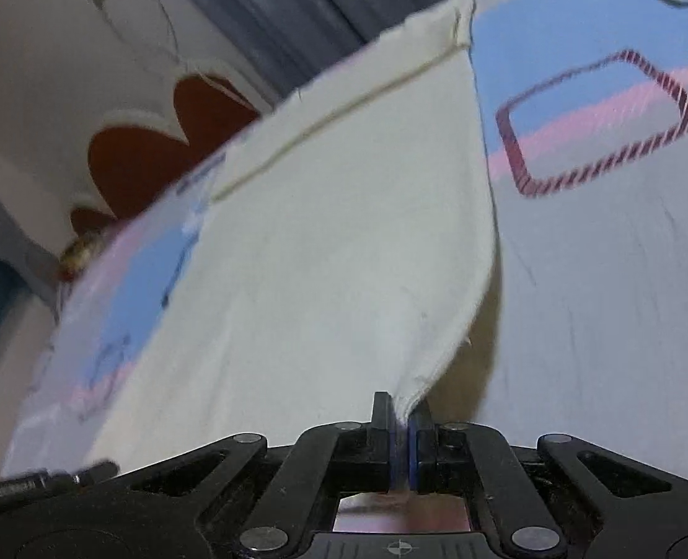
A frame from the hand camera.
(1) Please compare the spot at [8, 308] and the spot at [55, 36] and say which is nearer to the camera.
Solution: the spot at [55, 36]
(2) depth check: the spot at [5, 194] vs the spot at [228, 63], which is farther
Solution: the spot at [5, 194]
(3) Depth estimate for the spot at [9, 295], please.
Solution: approx. 1.88 metres
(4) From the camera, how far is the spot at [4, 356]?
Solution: approx. 1.78 metres
